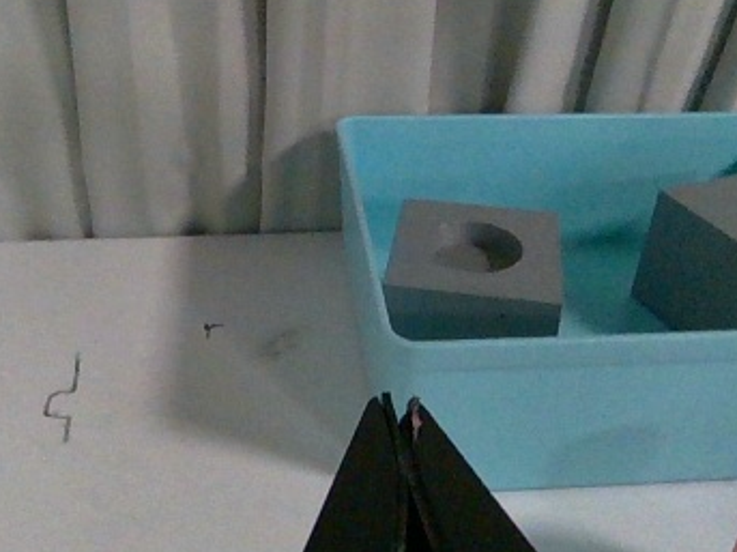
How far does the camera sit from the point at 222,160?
23.30 inches

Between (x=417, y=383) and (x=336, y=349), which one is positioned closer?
(x=417, y=383)

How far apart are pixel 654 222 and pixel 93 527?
14.56 inches

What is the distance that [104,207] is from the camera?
1.972 feet

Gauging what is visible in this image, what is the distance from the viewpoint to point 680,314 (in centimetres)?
54.4

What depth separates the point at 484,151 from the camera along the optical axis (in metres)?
0.591

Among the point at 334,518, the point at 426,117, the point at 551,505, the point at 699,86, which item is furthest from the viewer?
the point at 699,86

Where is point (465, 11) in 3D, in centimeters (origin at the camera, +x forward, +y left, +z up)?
(56.4, -6.3, 17.5)

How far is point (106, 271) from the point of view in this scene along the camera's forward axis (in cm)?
58.3

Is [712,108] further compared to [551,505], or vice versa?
[712,108]

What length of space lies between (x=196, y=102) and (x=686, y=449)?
0.358 m

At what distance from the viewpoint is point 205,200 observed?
615 millimetres

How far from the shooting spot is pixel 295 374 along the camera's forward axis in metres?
0.508

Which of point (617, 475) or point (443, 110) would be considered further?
point (443, 110)

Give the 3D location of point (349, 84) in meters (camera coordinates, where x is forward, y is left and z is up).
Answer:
(0.558, 0.013, 0.126)

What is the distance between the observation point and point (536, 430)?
0.414 meters

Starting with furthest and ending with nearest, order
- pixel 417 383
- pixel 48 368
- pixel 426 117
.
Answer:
1. pixel 426 117
2. pixel 48 368
3. pixel 417 383

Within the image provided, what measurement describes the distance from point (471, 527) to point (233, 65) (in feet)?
1.642

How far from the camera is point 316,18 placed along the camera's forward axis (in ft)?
1.701

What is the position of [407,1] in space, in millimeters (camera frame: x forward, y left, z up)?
(534, -24, 173)

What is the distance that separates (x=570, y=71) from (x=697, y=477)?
28.4 cm

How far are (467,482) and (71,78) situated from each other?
525mm

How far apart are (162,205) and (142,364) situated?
0.145 metres
